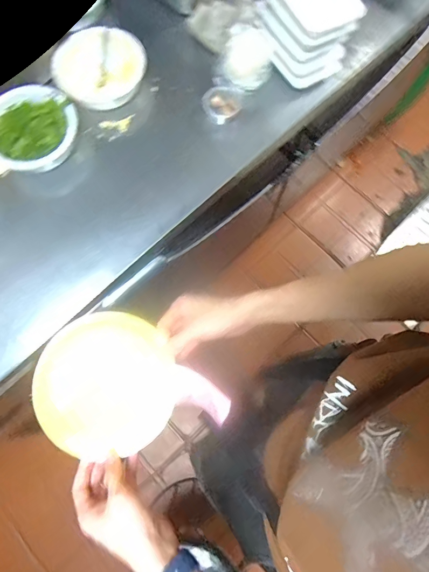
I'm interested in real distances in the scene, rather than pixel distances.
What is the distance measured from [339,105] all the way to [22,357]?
861 mm

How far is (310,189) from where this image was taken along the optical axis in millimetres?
1568

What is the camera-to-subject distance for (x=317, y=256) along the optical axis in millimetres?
1539

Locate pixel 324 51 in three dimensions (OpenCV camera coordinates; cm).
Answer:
(20.5, -43.7, 70.5)

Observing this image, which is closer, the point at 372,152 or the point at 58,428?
the point at 58,428

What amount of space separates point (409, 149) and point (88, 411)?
165.6 centimetres

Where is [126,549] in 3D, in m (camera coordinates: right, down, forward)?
(-0.087, 0.263, 0.378)

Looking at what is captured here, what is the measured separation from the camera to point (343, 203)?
1583 millimetres

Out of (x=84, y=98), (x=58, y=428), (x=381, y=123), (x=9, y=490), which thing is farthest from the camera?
(x=381, y=123)

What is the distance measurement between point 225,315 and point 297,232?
1.14 meters

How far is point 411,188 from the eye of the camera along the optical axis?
1597 mm

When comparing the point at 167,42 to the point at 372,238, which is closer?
the point at 167,42

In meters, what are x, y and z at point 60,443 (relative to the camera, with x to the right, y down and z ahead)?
(-0.181, 0.186, 0.446)

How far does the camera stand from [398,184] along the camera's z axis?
159.2cm

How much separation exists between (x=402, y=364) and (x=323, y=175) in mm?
1364

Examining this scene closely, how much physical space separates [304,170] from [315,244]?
0.31m

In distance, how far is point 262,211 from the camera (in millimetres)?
1510

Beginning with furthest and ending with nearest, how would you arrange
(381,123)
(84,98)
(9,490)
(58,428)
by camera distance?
(381,123) > (9,490) > (84,98) > (58,428)

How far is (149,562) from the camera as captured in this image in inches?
14.68

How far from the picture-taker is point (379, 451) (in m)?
0.28

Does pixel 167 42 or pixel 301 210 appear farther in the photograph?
pixel 301 210

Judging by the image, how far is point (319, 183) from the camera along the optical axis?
5.183ft

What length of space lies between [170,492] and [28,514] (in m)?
0.61
